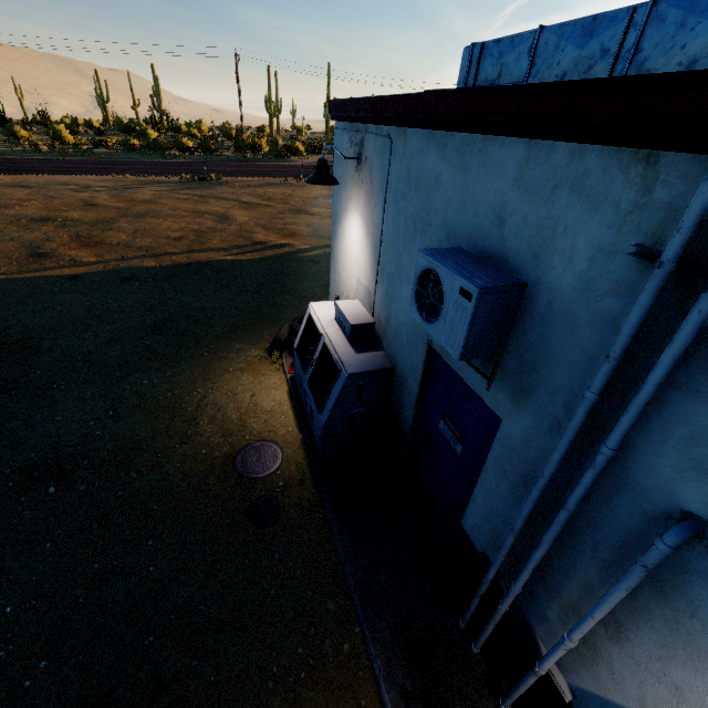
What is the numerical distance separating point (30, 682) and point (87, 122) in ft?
244

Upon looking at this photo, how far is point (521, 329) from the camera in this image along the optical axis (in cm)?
240

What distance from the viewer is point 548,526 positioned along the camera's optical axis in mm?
2396

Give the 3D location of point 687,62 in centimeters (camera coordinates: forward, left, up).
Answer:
(218, -206, 180)

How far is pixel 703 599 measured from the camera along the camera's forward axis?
5.22ft

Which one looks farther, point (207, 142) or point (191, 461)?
point (207, 142)

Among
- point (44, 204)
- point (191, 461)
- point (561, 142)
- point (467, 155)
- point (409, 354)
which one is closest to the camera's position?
point (561, 142)

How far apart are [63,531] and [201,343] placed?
422 centimetres

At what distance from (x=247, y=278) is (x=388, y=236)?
7734mm

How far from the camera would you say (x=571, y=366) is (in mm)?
2076

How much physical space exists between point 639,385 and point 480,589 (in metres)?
2.29

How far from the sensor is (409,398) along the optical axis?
416 cm

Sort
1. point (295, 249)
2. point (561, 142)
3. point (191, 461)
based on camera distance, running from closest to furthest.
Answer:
point (561, 142)
point (191, 461)
point (295, 249)

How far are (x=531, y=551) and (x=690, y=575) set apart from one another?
3.51 ft

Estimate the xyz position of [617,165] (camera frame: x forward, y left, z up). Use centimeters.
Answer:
(170, -127, 91)

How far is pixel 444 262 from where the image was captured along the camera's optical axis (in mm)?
2480

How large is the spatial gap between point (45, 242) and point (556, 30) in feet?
52.6

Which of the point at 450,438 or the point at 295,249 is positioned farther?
the point at 295,249

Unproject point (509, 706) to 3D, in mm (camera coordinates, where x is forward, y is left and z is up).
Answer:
(2939, -1291, -2926)

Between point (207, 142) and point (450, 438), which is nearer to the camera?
point (450, 438)

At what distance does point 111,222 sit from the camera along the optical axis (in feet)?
49.1

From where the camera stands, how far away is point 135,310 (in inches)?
346

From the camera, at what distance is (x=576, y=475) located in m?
2.13
